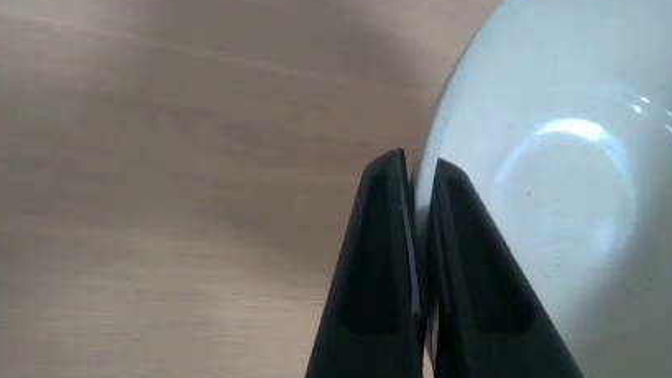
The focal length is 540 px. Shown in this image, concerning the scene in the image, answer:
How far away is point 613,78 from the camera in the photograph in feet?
0.532

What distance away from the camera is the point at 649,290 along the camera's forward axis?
17.3cm

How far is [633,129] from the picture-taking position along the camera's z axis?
0.172 meters

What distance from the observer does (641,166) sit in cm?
17.4

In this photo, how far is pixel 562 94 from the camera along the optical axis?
0.531ft

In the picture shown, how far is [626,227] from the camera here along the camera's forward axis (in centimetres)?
17.4

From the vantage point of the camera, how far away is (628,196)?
17.4 centimetres

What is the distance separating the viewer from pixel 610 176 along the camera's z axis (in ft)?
0.568
